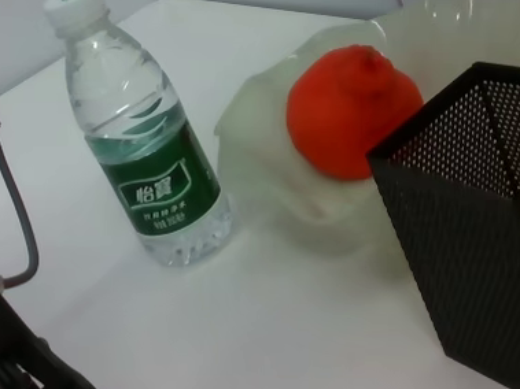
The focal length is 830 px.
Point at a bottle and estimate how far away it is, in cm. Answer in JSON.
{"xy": [128, 113], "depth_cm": 46.3}
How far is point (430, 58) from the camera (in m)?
0.554
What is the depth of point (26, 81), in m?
0.951
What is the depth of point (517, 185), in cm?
37.3
